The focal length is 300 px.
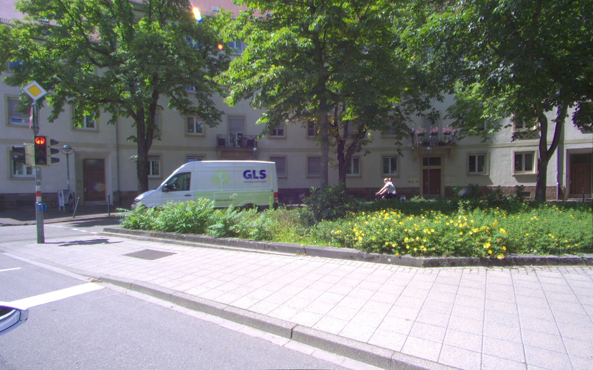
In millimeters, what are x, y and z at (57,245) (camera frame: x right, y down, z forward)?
(-6529, 1453, 8277)

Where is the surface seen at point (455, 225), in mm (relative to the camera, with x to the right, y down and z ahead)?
(2810, 592, 5387)

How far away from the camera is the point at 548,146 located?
69.8ft

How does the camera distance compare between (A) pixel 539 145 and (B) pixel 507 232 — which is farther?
(A) pixel 539 145

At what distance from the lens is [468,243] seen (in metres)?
4.94

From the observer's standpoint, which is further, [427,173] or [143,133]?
[427,173]

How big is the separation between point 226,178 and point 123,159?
40.3 ft

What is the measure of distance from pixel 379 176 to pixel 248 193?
574 inches

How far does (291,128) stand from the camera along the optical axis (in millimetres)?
24050

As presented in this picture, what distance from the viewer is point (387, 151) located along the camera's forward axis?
950 inches

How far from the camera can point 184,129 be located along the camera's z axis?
874 inches

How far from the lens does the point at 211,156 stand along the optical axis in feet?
74.9

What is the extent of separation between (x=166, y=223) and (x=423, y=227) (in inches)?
272

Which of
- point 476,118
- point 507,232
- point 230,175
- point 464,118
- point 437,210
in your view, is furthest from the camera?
point 464,118

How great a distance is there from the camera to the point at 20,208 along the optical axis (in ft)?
59.1

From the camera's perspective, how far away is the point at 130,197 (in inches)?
821

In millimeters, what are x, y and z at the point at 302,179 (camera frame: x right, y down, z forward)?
(470, -832, 24228)

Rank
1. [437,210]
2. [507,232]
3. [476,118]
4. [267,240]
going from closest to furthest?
[507,232], [267,240], [437,210], [476,118]

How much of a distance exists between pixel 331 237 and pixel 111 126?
65.5ft

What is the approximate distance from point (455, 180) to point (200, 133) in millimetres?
19682

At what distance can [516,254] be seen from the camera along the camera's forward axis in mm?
4921

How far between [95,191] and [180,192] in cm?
1251

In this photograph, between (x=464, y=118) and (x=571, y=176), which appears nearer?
(x=464, y=118)
